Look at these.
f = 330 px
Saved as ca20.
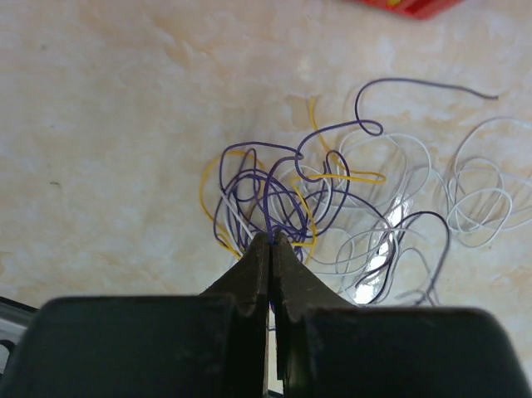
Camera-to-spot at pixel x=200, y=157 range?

26.9 centimeters

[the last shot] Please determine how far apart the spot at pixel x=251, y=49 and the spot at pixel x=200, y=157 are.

9.5 centimeters

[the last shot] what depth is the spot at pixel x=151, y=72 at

26.1 centimeters

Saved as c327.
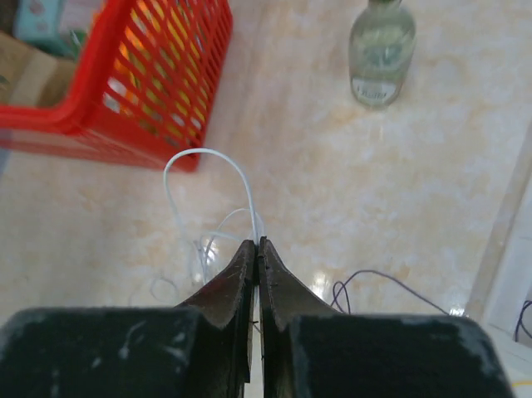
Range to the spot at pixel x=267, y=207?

42.7 centimeters

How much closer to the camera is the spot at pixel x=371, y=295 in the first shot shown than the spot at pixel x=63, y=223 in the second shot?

23.3 centimeters

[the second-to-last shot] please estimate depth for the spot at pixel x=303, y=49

25.7 centimeters

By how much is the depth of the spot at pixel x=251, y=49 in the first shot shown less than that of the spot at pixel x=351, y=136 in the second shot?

16.0 centimeters

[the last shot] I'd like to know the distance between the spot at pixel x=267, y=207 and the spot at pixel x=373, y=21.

23.8 centimeters

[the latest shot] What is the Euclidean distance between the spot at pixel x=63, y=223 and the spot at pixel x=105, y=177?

10.1 centimeters

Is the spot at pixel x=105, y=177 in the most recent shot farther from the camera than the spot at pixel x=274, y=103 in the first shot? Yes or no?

yes

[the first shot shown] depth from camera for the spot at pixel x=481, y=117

26.1 centimeters

